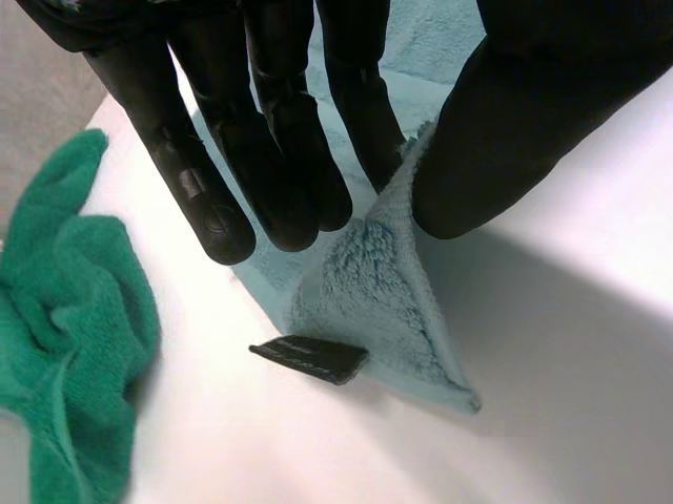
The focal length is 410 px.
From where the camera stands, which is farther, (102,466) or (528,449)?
(102,466)

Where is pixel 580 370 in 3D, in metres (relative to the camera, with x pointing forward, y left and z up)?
(0.162, -0.096, -0.045)

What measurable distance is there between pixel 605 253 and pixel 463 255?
0.193ft

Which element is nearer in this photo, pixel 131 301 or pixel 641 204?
pixel 641 204

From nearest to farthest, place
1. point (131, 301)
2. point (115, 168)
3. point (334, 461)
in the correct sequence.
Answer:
point (334, 461) < point (131, 301) < point (115, 168)

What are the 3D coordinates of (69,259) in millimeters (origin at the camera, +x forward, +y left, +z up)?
(369, 241, -4)

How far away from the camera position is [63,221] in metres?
0.496

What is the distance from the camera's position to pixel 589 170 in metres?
0.185

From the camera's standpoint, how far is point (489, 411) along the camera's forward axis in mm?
173

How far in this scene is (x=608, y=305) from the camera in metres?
0.164

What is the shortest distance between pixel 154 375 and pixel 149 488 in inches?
3.00

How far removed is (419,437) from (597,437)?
70mm

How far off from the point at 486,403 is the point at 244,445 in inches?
5.58

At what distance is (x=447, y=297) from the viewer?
199 millimetres

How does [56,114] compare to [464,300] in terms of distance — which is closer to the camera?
[464,300]

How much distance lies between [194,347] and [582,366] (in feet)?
0.787

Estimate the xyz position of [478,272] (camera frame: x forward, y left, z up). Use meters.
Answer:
(0.195, -0.067, -0.008)

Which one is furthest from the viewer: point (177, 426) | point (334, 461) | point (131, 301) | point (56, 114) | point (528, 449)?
point (56, 114)

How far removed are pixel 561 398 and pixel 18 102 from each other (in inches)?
31.13

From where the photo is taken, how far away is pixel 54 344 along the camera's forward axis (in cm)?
34.0

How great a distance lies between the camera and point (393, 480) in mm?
186

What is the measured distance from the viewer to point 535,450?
161 millimetres

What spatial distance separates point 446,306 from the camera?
0.652ft
